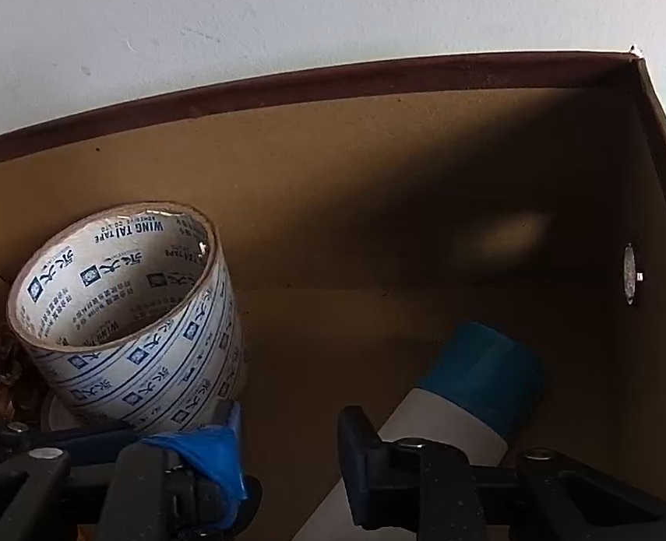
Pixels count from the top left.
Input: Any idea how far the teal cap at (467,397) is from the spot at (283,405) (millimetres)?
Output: 76
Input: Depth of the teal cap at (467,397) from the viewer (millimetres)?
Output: 186
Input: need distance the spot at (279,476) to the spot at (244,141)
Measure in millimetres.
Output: 122
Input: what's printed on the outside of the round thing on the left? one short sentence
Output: It has repeated blue Chinese characters and square logos between diagonal blue lines on white.
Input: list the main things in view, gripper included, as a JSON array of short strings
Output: ["cardboard box", "tape roll", "white cylinder with teal cap", "black gripper fingers", "blue wrap on left finger", "white wall or surface"]
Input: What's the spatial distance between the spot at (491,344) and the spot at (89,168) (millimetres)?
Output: 166
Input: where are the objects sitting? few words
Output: Inside an open cardboard box
